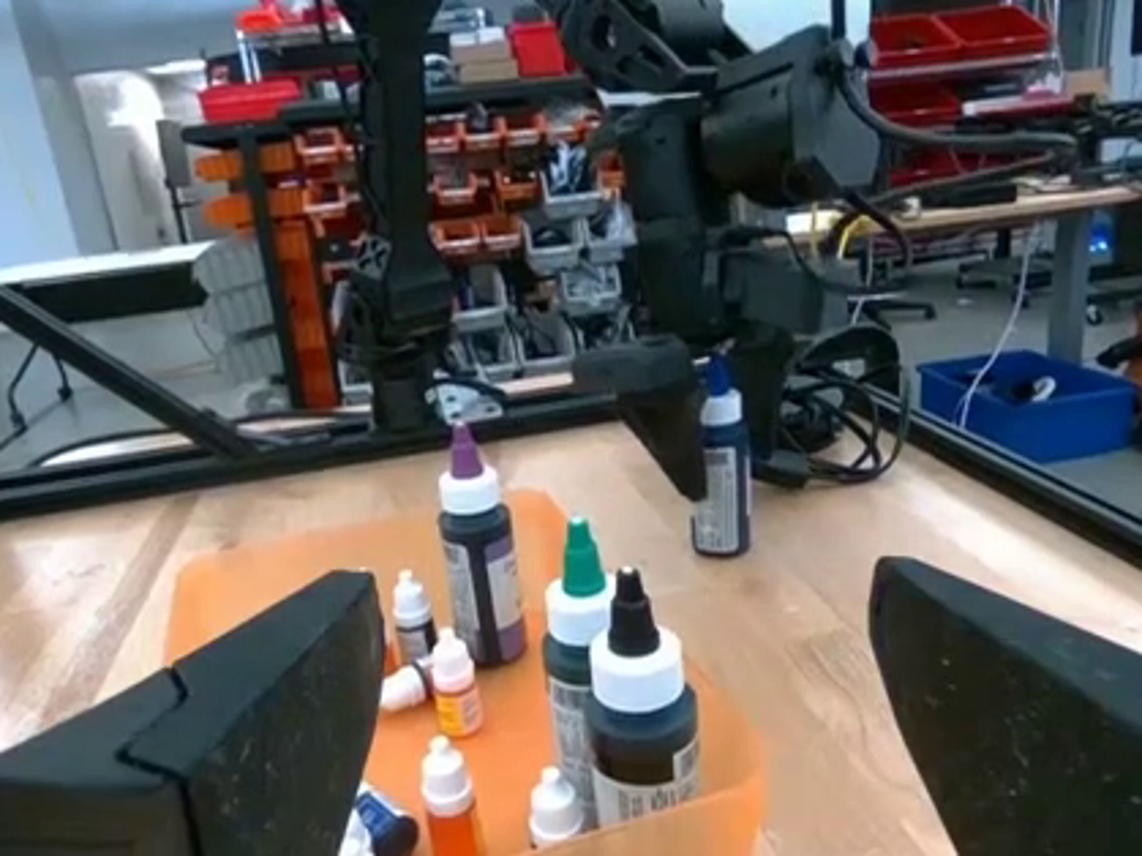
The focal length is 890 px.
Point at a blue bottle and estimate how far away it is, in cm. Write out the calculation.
Position in the image: (720, 513)
Edge pixels: (719, 554), (732, 380)
Size in the image = sqrt((732 - 719)^2 + (554 - 380)^2) = 174 px
Physical size ≈ 10.1 cm
Distance from the camera = focal length * physical size / size in the image = 890 * 10.1 / 174 = 51.7 cm
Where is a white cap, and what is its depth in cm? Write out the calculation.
Position in the image: (448, 791)
Edge pixels: (448, 740), (448, 816)
Size in the image = 816 - 740 = 76 px
Physical size ≈ 2.4 cm
Distance from the camera = focal length * physical size / size in the image = 890 * 2.4 / 76 = 28.1 cm
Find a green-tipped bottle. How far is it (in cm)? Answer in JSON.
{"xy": [581, 595], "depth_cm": 27.6}
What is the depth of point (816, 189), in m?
0.427
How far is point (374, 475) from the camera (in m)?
0.706
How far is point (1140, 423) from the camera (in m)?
2.555
